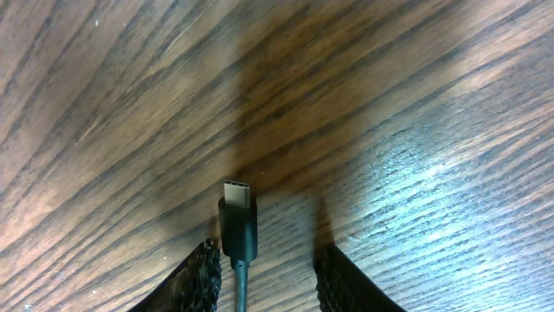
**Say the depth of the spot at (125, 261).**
approximately 10.8cm

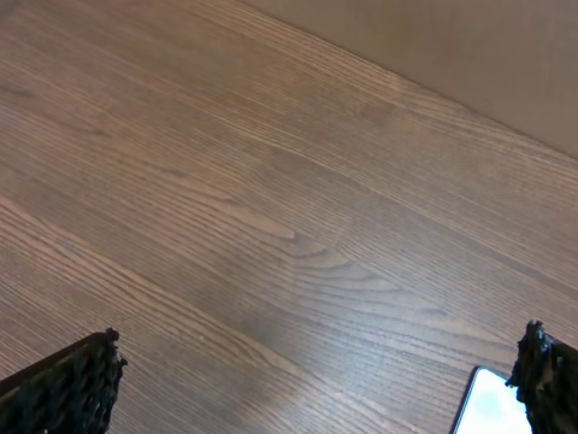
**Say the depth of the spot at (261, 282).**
approximately 42.7cm

